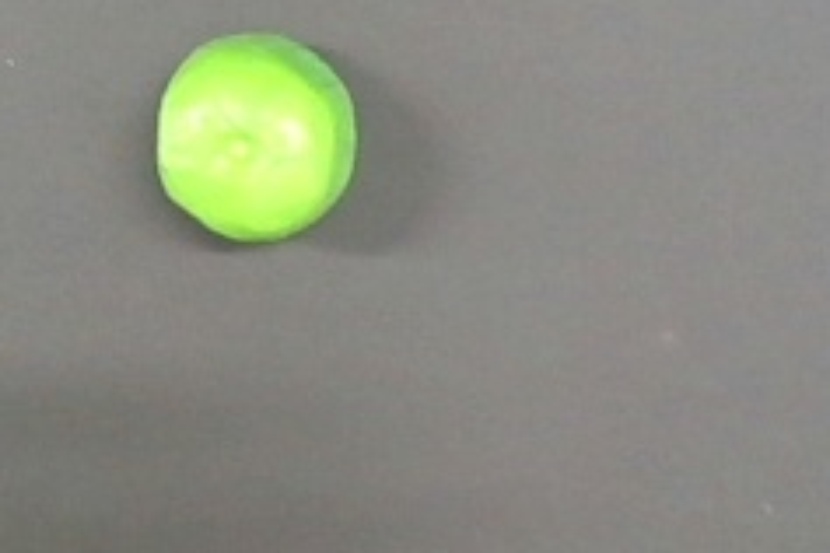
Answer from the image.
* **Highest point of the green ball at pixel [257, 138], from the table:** 0.072 m.
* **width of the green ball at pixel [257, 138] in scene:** 0.071 m.
